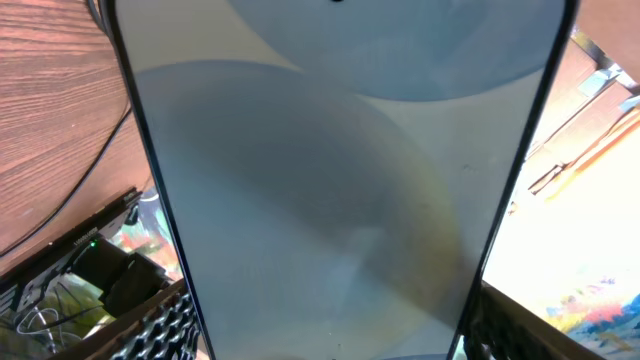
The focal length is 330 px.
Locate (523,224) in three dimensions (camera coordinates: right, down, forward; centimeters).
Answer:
(62.9, 13.7, 100.3)

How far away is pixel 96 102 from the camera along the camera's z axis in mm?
343

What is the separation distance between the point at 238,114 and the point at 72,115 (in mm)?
351

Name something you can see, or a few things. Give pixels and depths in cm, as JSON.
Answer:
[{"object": "phone", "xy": [330, 180], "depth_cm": 6.9}]

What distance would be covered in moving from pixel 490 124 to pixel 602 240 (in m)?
1.255

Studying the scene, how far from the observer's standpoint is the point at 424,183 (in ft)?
0.226

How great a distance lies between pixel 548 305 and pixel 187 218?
1408 millimetres

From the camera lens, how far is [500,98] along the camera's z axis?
0.198 ft

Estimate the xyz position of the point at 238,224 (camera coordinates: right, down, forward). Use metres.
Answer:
(-0.019, 0.010, 0.074)

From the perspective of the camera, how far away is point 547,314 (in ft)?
3.769

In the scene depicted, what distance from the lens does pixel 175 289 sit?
82mm

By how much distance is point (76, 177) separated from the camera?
0.404 meters

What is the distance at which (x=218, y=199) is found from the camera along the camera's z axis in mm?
71

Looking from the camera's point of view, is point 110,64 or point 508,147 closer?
point 508,147

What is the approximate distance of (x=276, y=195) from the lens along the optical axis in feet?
0.232

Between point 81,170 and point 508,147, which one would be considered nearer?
point 508,147

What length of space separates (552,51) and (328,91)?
0.040 meters

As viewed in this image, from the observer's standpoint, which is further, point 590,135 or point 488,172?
point 590,135
